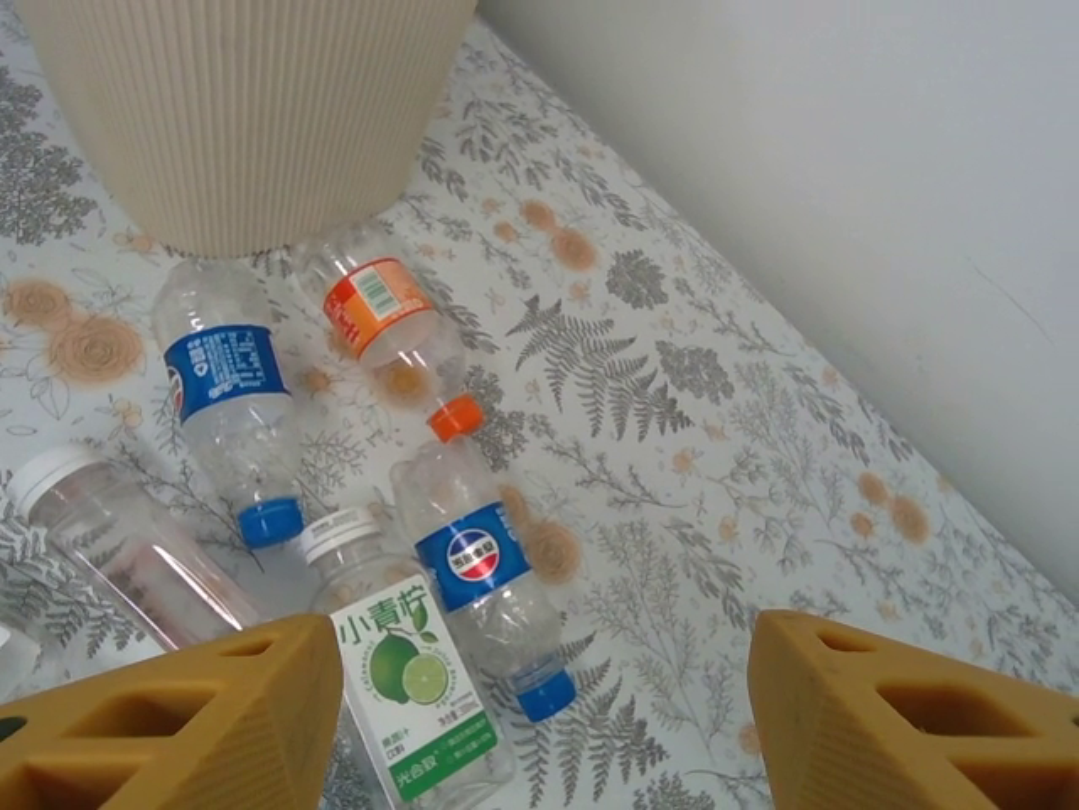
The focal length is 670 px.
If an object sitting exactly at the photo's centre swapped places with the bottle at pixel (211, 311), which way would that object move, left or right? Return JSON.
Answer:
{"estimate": "left"}
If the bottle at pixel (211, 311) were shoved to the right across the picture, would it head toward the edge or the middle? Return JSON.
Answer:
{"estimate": "the middle"}
